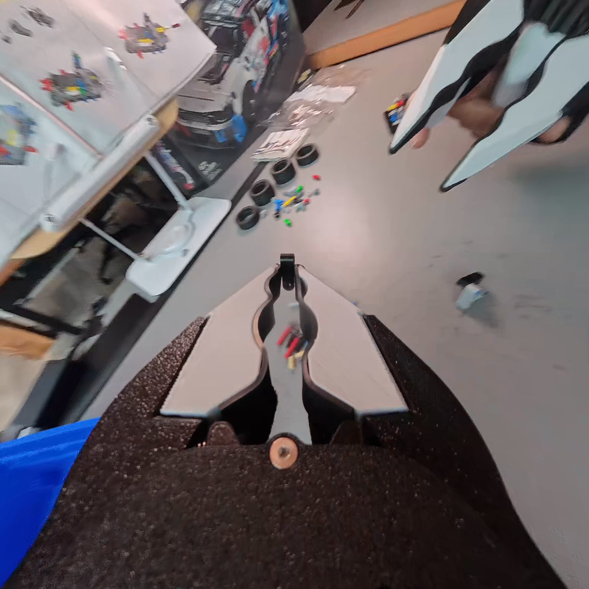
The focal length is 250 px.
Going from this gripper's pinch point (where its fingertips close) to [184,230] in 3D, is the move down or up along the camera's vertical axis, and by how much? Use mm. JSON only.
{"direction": "up", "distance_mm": 108}

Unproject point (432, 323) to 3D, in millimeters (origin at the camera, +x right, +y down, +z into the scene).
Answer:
(120, 25, 215)

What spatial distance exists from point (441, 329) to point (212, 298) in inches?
11.34

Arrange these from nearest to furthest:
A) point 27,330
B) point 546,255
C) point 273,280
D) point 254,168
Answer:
point 273,280 → point 546,255 → point 254,168 → point 27,330

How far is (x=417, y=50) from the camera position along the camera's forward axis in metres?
0.467

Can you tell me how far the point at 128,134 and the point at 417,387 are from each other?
17.92 inches

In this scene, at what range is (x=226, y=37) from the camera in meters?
0.456

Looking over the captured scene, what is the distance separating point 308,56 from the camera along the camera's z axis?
612 millimetres

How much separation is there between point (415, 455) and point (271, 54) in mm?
714

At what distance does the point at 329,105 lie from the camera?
48.7cm

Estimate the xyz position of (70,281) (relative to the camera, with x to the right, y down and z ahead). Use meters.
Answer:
(-2.306, -0.134, 2.546)

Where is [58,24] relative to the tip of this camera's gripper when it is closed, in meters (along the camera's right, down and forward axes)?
(-0.292, -0.319, 0.152)

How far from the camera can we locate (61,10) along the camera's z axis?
0.306 m

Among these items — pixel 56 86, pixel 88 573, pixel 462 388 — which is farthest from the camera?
pixel 56 86

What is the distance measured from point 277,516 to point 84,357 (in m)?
0.531

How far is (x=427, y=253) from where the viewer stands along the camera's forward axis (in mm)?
250

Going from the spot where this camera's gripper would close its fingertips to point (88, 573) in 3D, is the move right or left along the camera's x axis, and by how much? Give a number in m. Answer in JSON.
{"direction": "left", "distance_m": 0.031}

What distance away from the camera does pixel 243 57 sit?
0.486 m

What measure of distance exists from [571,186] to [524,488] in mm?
252

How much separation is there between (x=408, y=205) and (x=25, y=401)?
0.624 metres

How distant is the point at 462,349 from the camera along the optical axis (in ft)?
0.641

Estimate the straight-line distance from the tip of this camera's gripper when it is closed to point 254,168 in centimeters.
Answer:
44.0

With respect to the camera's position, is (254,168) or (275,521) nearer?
(275,521)

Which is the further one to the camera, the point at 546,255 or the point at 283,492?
the point at 546,255

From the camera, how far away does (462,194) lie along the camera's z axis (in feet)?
0.876

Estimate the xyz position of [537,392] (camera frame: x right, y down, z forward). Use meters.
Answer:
(0.162, 0.065, 0.164)

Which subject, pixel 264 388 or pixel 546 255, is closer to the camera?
pixel 264 388
